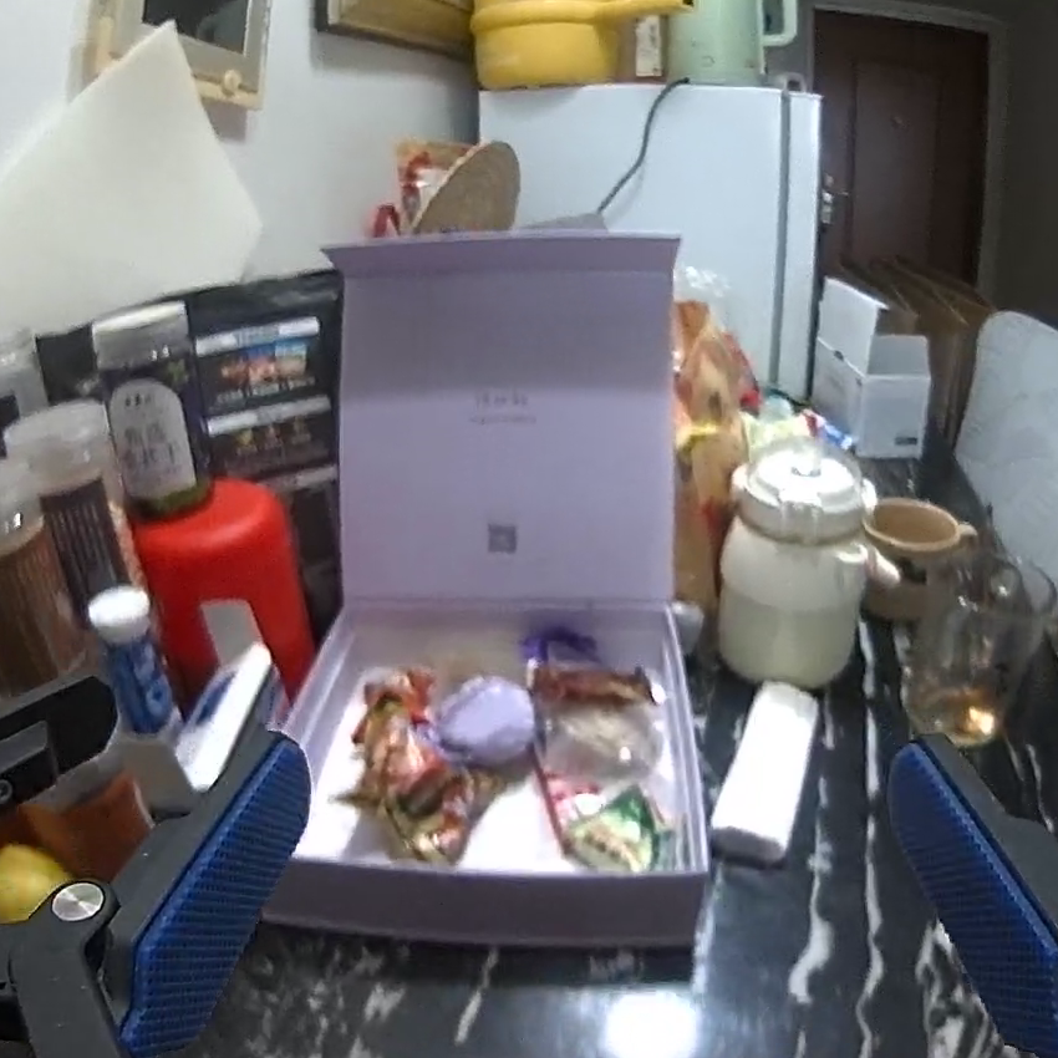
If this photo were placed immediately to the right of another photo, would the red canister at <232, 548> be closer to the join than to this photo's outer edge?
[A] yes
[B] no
A

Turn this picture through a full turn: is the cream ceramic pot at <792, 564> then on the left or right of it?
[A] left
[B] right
B

